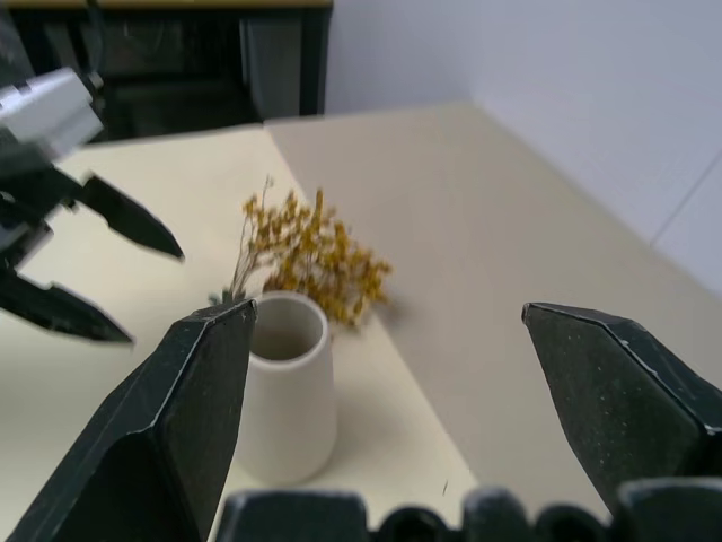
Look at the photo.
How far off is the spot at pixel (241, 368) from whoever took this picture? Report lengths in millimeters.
Maybe 96 mm.
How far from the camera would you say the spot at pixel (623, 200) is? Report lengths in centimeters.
I'd estimate 58.2 cm.
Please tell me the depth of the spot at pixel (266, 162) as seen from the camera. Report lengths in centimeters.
Roughly 62.0 cm.
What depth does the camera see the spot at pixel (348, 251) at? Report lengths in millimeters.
Roughly 427 mm.
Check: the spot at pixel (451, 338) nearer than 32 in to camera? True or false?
True.
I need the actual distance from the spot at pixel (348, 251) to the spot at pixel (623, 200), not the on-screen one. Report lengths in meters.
About 0.399 m.
